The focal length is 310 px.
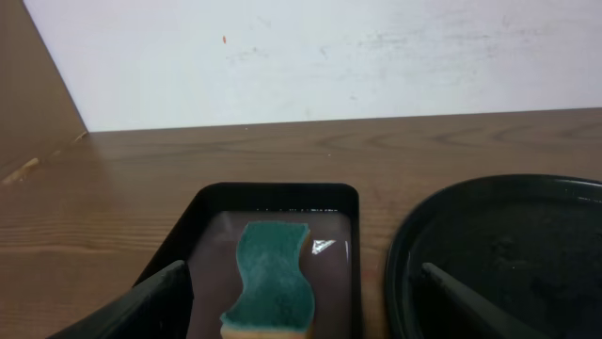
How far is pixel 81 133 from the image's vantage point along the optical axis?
0.67 meters

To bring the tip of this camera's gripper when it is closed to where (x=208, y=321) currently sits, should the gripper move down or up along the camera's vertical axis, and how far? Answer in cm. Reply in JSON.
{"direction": "down", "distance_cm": 9.7}

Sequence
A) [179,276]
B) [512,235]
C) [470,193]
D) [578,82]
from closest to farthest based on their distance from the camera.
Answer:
[179,276]
[512,235]
[470,193]
[578,82]

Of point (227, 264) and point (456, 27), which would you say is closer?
point (227, 264)

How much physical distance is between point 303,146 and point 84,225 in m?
0.34

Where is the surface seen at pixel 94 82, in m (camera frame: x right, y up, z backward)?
(-0.427, 0.179, -0.618)

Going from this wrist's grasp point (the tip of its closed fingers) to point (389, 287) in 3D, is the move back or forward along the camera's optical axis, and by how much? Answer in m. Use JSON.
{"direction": "forward", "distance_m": 0.170}

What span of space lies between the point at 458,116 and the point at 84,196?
0.65m

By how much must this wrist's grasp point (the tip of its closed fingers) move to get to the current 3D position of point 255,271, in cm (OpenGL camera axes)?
(-4.1, -5.6, -17.5)

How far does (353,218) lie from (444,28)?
1.230 ft

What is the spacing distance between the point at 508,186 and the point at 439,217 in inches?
4.11

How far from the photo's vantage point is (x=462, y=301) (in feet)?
0.25

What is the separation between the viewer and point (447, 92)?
1.846 feet

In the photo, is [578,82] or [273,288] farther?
[578,82]

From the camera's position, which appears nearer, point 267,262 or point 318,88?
point 267,262

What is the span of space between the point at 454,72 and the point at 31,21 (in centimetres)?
78.4

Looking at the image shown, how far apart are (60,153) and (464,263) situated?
0.71 meters

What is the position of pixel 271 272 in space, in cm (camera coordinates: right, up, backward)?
(-2.8, -9.0, -26.7)

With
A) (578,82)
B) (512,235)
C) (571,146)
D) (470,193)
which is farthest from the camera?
(578,82)

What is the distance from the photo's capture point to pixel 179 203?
418mm

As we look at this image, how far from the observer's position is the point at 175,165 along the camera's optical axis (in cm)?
51.5

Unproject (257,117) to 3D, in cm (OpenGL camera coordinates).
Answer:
(-9.3, 10.7, -62.1)

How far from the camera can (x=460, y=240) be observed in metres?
0.31

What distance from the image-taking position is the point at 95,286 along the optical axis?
12.10 inches

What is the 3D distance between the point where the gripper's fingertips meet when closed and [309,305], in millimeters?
161

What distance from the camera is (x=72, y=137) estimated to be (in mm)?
648

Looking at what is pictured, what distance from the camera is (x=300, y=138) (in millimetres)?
556
